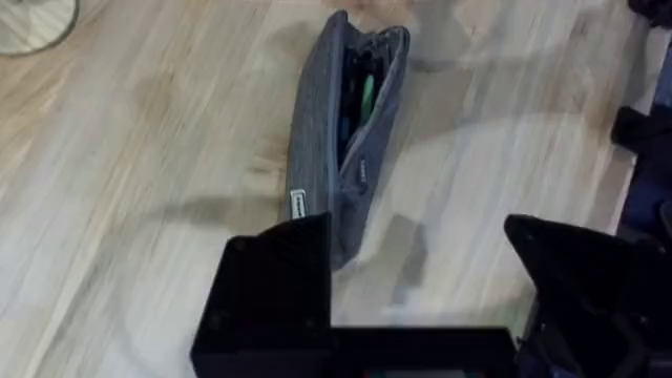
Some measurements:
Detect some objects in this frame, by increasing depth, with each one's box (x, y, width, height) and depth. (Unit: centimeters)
1. gray pencil case: [282, 10, 128, 260]; 35.6 cm
2. green pen: [360, 75, 15, 50]; 36.2 cm

